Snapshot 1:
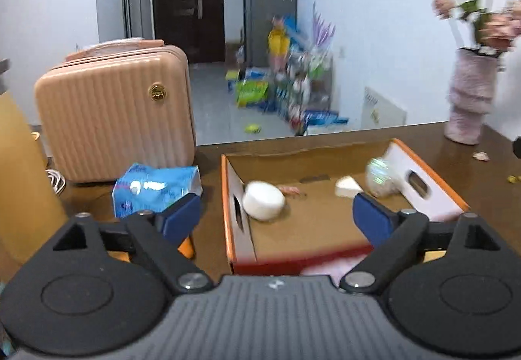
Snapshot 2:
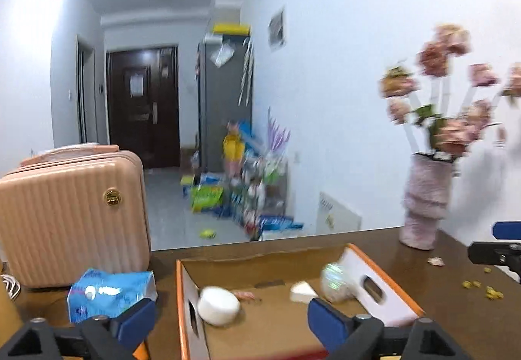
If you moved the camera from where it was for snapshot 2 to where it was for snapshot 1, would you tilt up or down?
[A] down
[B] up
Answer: [A]
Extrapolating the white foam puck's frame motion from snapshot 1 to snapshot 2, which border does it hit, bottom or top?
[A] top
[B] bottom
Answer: [B]
